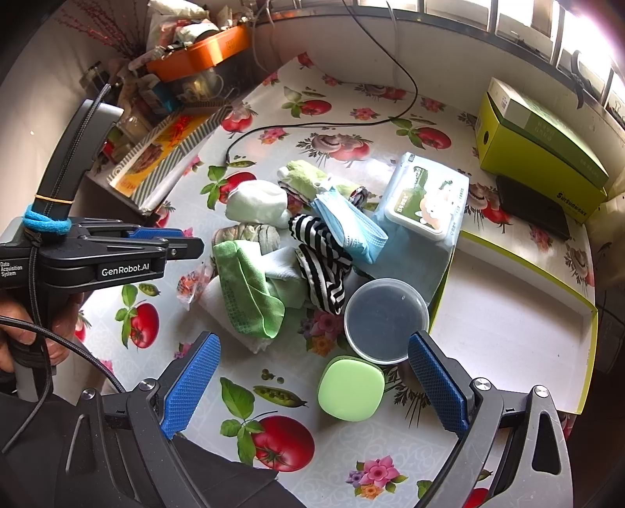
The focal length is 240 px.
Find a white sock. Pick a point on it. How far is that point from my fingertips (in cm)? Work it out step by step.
Where the fingertips would meet: at (314, 331), depth ≈ 12.9 cm
White sock: at (256, 201), depth ≈ 24.5 cm
Ahead = object depth - fingertip depth = 24.5 - 12.9 = 11.6 cm
Right of the fingertips ≈ -6.1 cm
Down from the fingertips ≈ -10.5 cm
Distance = sqrt(ahead^2 + right^2 + down^2) = sqrt(11.6^2 + (-6.1)^2 + (-10.5)^2) = 16.8 cm
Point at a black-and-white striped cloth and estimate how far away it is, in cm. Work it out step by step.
Pixel: (324, 257)
Edges: (311, 215), (341, 312)
Apparent span = sqrt((341 - 311)^2 + (312 - 215)^2) = 102 px
Physical span ≈ 9.8 cm
Distance from the camera = focal length * physical span / apparent span = 240 * 9.8 / 102 = 23.1 cm
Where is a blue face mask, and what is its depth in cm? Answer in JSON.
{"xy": [347, 222], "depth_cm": 19.4}
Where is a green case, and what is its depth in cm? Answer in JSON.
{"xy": [350, 389], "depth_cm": 16.3}
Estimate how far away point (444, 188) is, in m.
0.22
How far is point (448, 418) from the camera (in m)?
0.06
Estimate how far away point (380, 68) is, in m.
0.39
